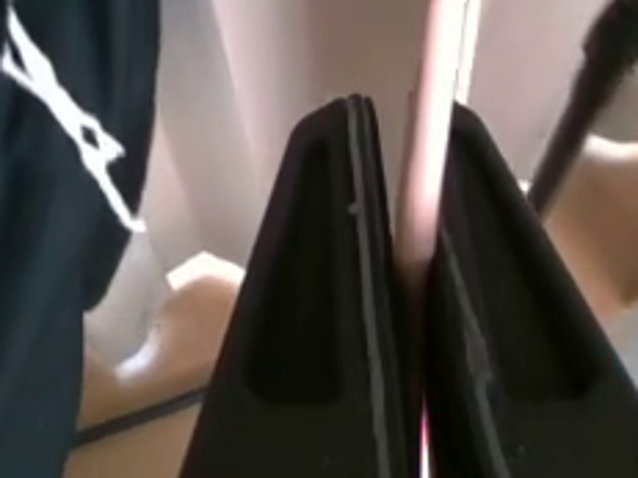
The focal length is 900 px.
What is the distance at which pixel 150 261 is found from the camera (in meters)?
1.124

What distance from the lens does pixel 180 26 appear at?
755 millimetres

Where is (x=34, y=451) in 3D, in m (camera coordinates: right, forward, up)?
(-0.167, 0.537, -0.123)

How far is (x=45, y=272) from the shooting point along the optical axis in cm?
46.3

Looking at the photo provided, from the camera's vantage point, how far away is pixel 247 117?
89.0cm

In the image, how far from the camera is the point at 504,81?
1.160 meters

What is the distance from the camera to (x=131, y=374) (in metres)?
1.285

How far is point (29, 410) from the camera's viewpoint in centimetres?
51.5

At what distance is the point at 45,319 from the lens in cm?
48.4

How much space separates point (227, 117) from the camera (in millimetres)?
895
